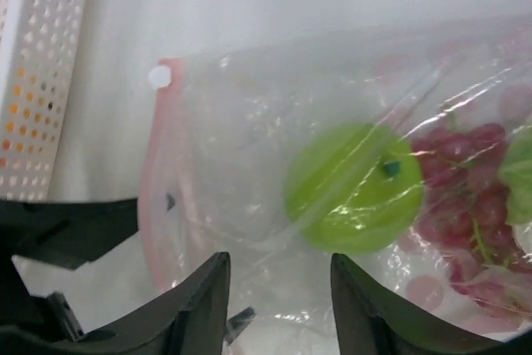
Question: If you ran np.fliplr on the photo, which side would the basket at <20, 11> appear on, left or right?
Options: left | right
Answer: right

Question: Suppose the image were accidentally flipped top-to-bottom. On which side of centre would the green apple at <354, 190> then be, right or left?
Options: right | left
Answer: right

Question: Would you agree or disagree with calling it a mistake to say the green apple is right of the gripper from the camera's view?
Options: disagree | agree
Answer: disagree

